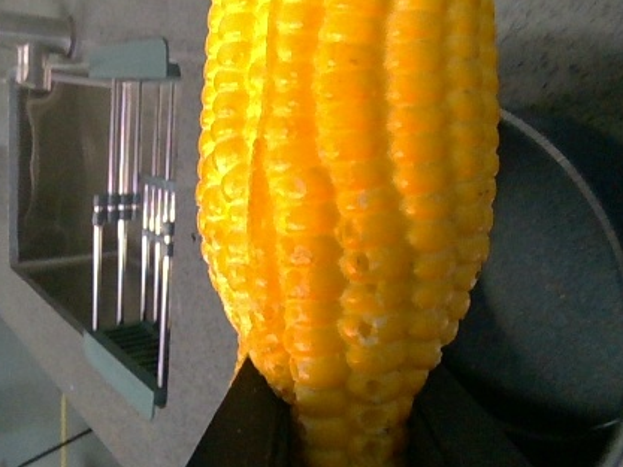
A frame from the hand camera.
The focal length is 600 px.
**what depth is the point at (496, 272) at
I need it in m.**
About 0.289 meters.

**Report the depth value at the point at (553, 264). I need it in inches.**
10.5 inches.

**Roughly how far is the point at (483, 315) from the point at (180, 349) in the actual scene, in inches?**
roughly 12.8 inches

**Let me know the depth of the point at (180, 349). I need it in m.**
The depth is 0.542 meters.

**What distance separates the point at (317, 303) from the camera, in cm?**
Depth: 7.3 centimeters.

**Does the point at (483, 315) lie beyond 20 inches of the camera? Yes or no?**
No.

